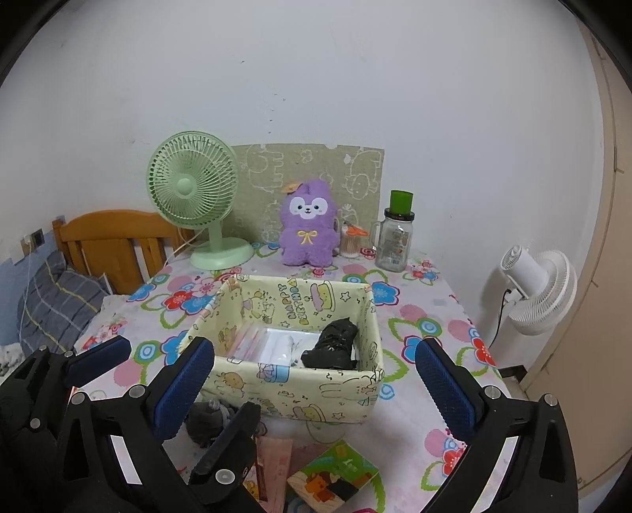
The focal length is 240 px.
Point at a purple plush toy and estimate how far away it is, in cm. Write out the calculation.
Location: (308, 239)
Opposite edges: (282, 222), (333, 223)
Size in pixels = √((333 − 282)² + (223 − 222)²) = 51 px
Actual size ≈ 12.3 cm
Distance from the camera = focal length × actual size ÷ size in pixels = 240 × 12.3 ÷ 51 = 57.9 cm
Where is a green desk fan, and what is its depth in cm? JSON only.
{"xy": [192, 171], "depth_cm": 40.5}
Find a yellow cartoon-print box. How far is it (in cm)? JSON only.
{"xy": [295, 303], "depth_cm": 33.5}
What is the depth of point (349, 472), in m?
0.164
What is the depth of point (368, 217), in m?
0.655
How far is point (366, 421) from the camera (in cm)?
23.6
